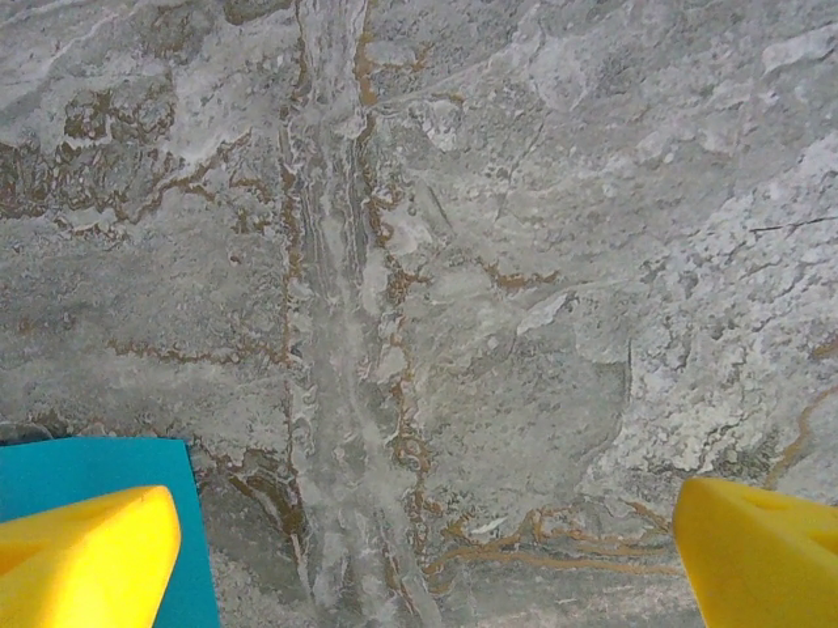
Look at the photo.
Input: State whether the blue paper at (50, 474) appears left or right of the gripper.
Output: Left
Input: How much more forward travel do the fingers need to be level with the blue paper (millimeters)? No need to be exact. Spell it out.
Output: Seventy-three millimetres
